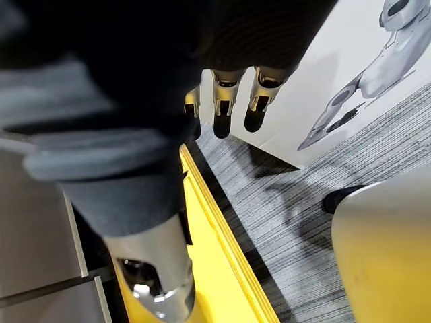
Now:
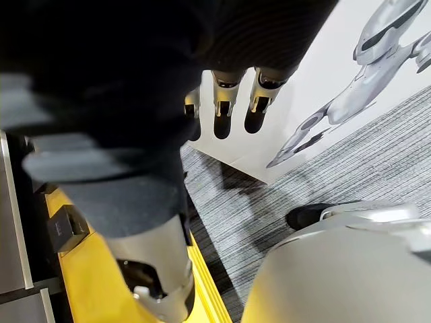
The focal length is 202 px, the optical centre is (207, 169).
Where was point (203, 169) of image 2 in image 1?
[232, 160]
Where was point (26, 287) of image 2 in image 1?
[82, 275]
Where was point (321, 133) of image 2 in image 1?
[356, 109]
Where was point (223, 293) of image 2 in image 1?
[261, 280]
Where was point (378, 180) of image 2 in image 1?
[425, 155]
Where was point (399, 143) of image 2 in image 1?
out of view
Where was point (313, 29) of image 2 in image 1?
on the gripper
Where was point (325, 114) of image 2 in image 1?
[357, 87]
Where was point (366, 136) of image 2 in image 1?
[408, 109]
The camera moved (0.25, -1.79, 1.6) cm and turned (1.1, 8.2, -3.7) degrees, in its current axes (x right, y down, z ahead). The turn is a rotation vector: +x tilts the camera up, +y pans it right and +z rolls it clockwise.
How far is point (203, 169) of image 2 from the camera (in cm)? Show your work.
Match in image 1: (232, 160)
Lens distortion: small
Without the rotation = (232, 160) rotated by (-1.1, -8.2, 3.7) degrees = (203, 165)
Shift in y = 165 - 169 = -4 px, too small to triangulate
Estimated depth: about 68.4 cm
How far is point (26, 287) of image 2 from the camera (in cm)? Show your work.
Match in image 1: (82, 275)
Lens distortion: small
Without the rotation = (82, 275) rotated by (-1.1, -8.2, 3.7) degrees = (28, 282)
Shift in y = 282 - 287 = -5 px, too small to triangulate
Estimated depth: about 74.5 cm
